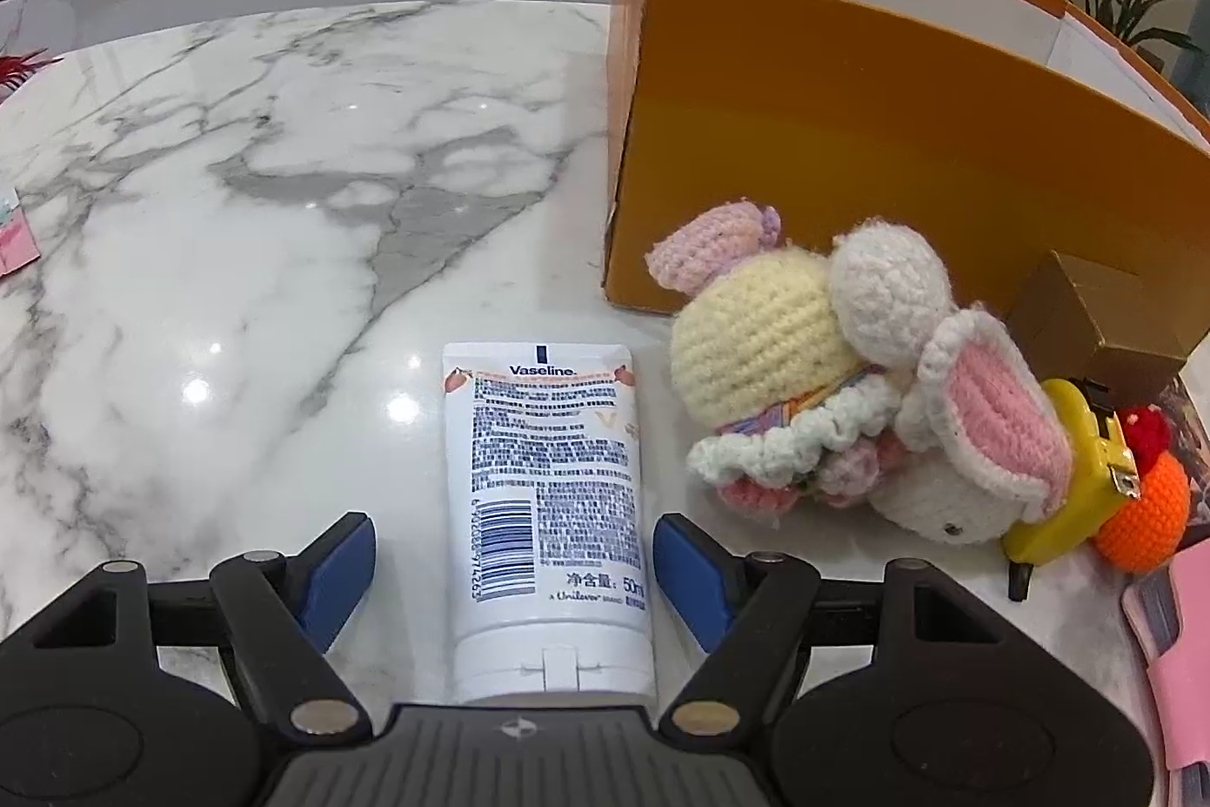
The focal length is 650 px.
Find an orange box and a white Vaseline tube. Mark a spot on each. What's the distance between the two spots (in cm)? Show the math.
Orange box: pixel (820, 64), depth ≈ 13.8 cm
White Vaseline tube: pixel (550, 588), depth ≈ 12.9 cm
Offset across the image ≈ 14.0 cm
Depth offset = 13.8 - 12.9 = 0.9 cm
Total distance = sqrt(offset across the image^2 + depth offset^2) = sqrt(14.0^2 + 0.9^2) = 14.0 cm
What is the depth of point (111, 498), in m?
0.168
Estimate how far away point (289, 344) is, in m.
0.207
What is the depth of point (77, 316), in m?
0.217
